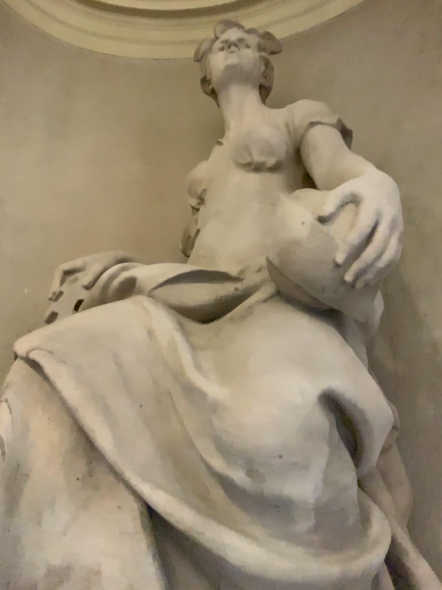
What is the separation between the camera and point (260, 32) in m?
2.73

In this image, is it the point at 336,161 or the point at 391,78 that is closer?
the point at 336,161

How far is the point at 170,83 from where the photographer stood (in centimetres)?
346

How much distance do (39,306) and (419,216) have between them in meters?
2.00

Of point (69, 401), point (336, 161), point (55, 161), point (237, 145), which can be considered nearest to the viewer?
point (69, 401)

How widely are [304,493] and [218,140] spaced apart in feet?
8.40

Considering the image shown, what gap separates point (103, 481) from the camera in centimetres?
113

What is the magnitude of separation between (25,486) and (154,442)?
11.5 inches

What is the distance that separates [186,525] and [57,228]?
2.19 metres

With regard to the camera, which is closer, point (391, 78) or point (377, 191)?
point (377, 191)

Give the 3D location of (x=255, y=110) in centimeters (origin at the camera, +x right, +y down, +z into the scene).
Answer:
(16, -88, 239)

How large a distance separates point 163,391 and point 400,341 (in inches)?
50.7

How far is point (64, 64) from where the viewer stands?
3.35 m

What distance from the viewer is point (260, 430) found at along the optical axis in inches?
40.7

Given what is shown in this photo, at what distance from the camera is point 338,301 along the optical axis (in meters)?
1.31

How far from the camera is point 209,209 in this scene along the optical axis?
6.86 ft

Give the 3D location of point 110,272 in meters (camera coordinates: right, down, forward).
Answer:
(-0.39, -0.07, 1.72)

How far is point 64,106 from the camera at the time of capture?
3221 mm

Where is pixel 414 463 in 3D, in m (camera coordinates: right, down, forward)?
(0.76, 0.67, 1.94)

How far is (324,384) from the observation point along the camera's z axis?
1119 mm

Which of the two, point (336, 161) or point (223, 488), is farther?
point (336, 161)

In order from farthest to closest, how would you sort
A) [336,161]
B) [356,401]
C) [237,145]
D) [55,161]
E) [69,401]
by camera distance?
1. [55,161]
2. [237,145]
3. [336,161]
4. [356,401]
5. [69,401]

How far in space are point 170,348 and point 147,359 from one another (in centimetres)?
8
